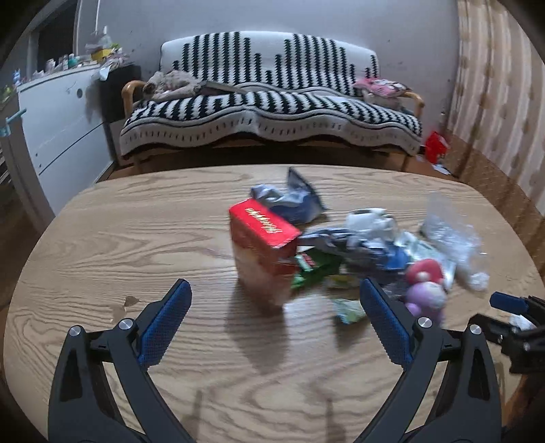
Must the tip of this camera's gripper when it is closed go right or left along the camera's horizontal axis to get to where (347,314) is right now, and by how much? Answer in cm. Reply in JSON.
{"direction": "right", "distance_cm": 6.8}

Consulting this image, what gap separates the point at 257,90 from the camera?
1.124m

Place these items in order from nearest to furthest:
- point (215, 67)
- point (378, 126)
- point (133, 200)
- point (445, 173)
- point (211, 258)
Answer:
point (211, 258), point (133, 200), point (378, 126), point (215, 67), point (445, 173)

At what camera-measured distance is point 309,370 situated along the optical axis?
144 mm

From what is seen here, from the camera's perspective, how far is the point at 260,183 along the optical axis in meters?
0.352

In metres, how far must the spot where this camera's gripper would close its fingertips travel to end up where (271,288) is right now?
0.034

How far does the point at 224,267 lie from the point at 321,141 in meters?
0.869

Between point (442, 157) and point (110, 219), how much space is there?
8.645 ft

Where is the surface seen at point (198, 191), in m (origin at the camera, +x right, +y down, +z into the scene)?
(-0.123, -0.047, 0.328)

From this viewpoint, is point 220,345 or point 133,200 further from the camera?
point 133,200

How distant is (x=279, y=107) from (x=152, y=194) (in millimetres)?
722

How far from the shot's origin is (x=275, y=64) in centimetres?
111.1

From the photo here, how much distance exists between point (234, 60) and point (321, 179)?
4.048 ft

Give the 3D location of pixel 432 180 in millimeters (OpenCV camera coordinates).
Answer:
(421, -106, 429)

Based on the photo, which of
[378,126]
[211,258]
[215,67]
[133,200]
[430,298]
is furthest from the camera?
[215,67]

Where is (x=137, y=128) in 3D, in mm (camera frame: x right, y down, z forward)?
(-627, -422, 747)

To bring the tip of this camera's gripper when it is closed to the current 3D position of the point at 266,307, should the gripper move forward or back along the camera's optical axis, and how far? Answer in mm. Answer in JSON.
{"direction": "forward", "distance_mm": 54}

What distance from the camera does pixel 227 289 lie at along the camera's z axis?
20.3 cm

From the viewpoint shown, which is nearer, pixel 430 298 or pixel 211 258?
pixel 430 298

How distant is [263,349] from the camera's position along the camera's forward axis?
159 mm

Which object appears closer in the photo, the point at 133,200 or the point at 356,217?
the point at 356,217

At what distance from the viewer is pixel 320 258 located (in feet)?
0.676

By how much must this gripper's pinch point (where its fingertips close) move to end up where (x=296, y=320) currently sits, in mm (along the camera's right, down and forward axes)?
(22, 60, 51)

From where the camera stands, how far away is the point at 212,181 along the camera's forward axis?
1.158 ft

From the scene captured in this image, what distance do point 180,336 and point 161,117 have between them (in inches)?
36.12

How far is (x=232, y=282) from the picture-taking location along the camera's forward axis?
21.0 cm

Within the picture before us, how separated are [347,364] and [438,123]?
2637 mm
